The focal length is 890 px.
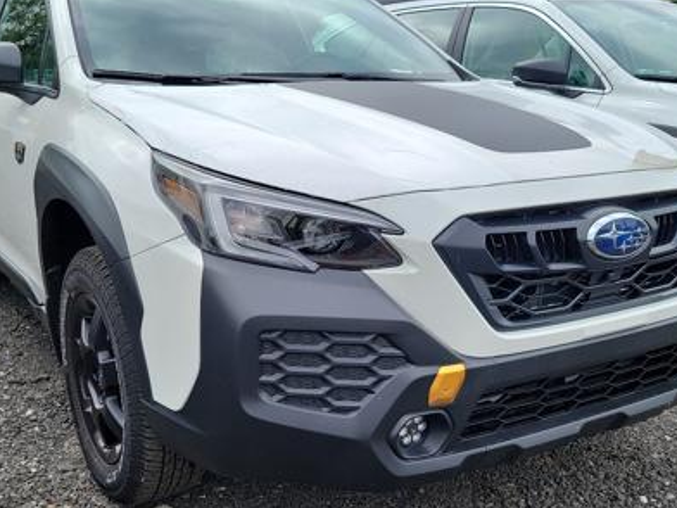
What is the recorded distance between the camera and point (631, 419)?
2361 mm

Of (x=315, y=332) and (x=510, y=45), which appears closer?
(x=315, y=332)

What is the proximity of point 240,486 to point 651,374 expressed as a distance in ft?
4.28

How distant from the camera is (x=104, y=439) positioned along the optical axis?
2741 millimetres

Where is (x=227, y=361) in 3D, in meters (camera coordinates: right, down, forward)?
(-0.25, 0.25, 2.00)

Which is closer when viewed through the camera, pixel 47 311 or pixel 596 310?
pixel 596 310

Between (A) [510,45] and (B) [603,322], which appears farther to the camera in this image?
(A) [510,45]

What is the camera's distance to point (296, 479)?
6.84 feet

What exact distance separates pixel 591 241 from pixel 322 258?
69 cm

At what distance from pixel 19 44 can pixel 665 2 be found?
3.97 meters

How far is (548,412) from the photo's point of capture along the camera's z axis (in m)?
2.25

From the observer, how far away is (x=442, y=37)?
5.63 m

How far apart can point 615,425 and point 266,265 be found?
1.05 m

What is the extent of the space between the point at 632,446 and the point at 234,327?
1.80 m

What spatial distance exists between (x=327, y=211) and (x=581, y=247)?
0.65 metres

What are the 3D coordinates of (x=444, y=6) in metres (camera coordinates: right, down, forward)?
(0.68, -1.58, 5.74)

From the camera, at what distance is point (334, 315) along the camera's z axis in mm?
1978

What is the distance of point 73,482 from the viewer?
9.26 feet

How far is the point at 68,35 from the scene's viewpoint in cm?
298

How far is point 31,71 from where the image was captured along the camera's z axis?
3.22 m

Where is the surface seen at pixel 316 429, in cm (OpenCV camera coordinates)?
(-5, 40, 200)

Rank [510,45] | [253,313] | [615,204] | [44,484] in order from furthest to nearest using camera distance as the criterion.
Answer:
1. [510,45]
2. [44,484]
3. [615,204]
4. [253,313]

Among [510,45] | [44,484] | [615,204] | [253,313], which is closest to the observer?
[253,313]
